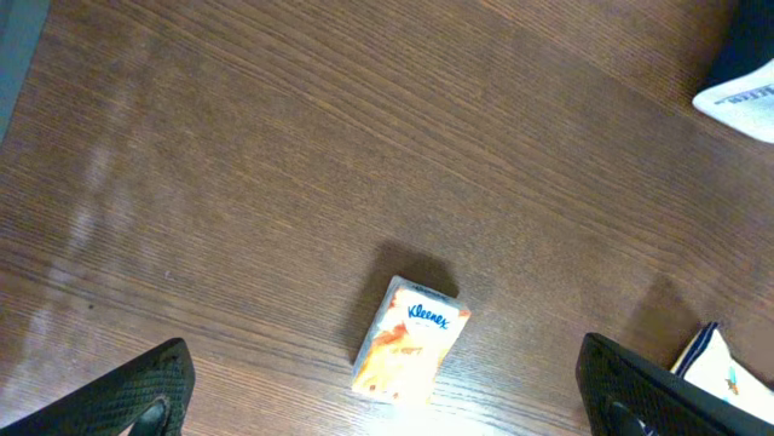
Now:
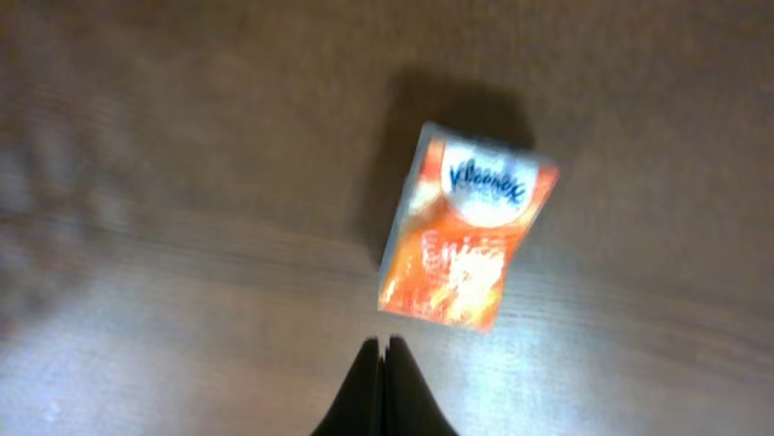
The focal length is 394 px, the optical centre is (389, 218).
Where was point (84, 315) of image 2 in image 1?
hidden
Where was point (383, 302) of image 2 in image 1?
[357, 386]
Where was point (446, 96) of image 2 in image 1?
[409, 259]
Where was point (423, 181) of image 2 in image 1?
[390, 312]
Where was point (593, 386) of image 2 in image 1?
out of view
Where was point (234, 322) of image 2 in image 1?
[239, 397]
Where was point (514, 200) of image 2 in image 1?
[443, 327]
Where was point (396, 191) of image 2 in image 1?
[371, 313]
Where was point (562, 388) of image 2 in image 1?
out of view
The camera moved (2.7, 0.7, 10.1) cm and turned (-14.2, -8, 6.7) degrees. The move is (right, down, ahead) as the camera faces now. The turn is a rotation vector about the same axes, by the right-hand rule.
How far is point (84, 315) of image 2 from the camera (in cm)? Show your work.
In image 1: hidden, so can't triangulate
Depth ~ 19.0 cm
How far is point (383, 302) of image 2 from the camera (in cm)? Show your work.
In image 1: (357, 386)
Lens distortion: small
With the camera's turn undone = (357, 386) rotated by (14.2, 8, -6.7) degrees = (426, 279)
Shift in x = 426 - 383 = 43 px
Pixels from centre = 426 - 389 = 37 px
Depth = (focal length * move right - pixels from centre * move ahead) / shift = (394 * 2.7 - 37 * 10.1) / 43 = (1063.8 - 373.7) / 43 = 690.1 / 43 = 16.0 cm
